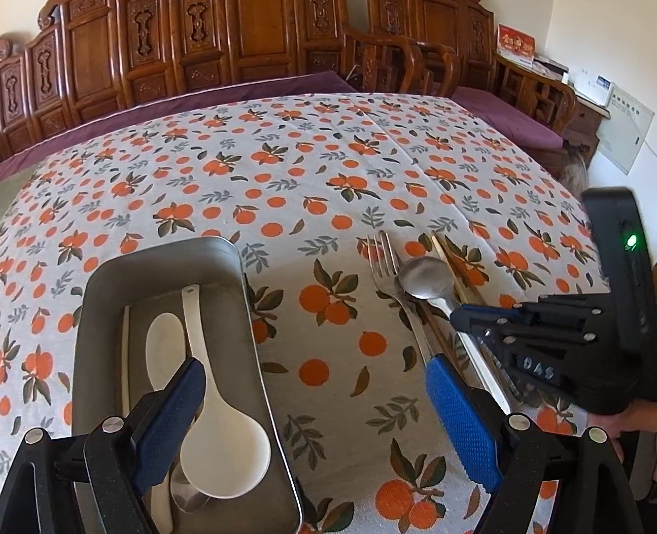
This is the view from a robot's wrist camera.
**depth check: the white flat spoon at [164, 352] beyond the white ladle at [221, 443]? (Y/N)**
Y

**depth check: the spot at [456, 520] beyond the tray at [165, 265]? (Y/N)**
N

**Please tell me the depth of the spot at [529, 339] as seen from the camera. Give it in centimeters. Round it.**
15

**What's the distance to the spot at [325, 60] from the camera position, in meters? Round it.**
1.07

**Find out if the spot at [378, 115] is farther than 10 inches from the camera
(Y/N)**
Y

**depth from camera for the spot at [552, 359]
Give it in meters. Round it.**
0.12

